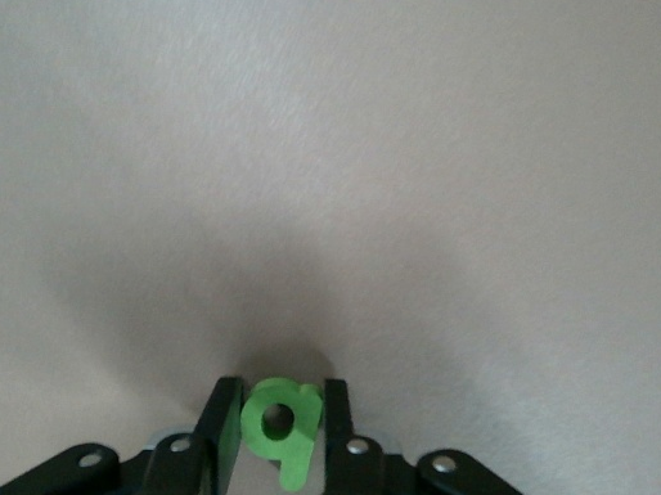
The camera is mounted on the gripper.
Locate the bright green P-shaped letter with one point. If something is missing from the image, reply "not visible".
(278,426)
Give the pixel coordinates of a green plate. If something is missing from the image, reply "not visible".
not visible
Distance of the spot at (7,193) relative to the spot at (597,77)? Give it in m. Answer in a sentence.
I'd say 0.185m.
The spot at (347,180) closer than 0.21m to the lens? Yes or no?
Yes.
